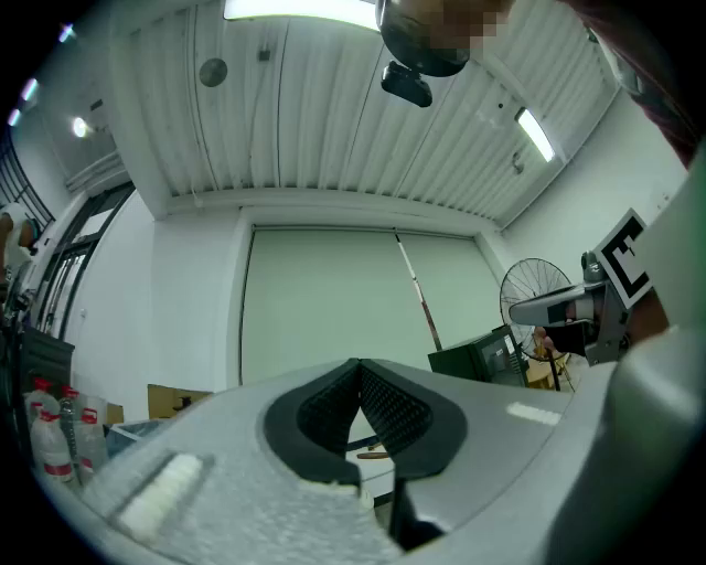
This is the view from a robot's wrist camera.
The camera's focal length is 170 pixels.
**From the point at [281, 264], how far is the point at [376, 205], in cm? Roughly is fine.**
Approx. 132 cm

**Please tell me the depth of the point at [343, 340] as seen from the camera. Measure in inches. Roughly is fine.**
Approx. 53 in

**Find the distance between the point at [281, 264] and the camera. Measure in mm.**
Approx. 1538 mm

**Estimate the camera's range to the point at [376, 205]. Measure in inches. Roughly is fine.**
Approx. 77 in

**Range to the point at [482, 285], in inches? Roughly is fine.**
Approx. 88 in

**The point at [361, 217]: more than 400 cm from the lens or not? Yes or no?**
No

